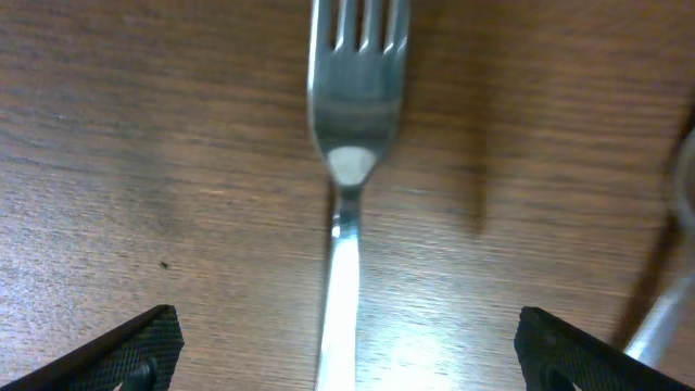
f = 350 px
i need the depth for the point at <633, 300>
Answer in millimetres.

Approximately 122 millimetres

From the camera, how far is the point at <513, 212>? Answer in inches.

Approximately 4.4 inches

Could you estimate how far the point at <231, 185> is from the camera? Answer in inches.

Approximately 4.4 inches

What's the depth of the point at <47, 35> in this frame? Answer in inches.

Approximately 3.9 inches

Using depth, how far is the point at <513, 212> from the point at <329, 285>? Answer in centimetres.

Approximately 6.5 centimetres

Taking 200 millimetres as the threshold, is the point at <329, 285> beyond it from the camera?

No

